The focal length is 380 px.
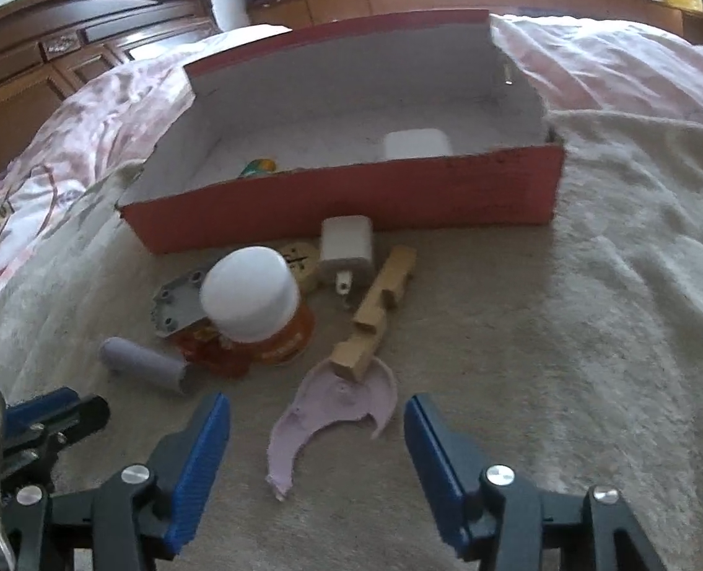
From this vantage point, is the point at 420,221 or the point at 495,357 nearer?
the point at 495,357

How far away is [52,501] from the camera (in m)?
0.055

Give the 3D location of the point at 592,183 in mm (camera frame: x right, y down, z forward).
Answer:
(163, -70, 211)

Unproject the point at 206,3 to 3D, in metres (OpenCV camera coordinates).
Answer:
(-0.728, -1.545, 1.519)

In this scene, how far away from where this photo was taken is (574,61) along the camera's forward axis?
0.328 metres

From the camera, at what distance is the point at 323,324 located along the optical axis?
0.607ft

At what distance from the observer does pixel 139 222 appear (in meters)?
0.228

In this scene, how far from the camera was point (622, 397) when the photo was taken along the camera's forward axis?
0.419 ft

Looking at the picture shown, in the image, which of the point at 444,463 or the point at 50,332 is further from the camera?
the point at 50,332

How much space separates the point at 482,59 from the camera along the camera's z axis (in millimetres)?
263

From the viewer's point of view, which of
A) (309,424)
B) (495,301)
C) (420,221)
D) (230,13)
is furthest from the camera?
(230,13)

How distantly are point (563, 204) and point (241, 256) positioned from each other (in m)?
0.189

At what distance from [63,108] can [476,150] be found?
0.768 metres

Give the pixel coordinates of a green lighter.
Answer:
(259,166)

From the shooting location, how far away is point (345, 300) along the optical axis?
0.188 m

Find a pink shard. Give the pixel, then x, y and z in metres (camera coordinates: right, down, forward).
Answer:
(331, 412), at (-0.008, 0.053, 0.152)

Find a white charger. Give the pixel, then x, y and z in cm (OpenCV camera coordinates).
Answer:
[345,251], at (-0.3, -1.6, 18.1)

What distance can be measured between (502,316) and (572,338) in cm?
3.6

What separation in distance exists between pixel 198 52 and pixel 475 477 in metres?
1.101

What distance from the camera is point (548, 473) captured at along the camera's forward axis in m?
0.118

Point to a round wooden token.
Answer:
[300,261]

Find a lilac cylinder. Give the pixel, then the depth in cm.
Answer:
(144, 366), 16.6 cm

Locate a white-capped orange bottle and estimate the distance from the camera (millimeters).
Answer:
(256, 307), 145 millimeters
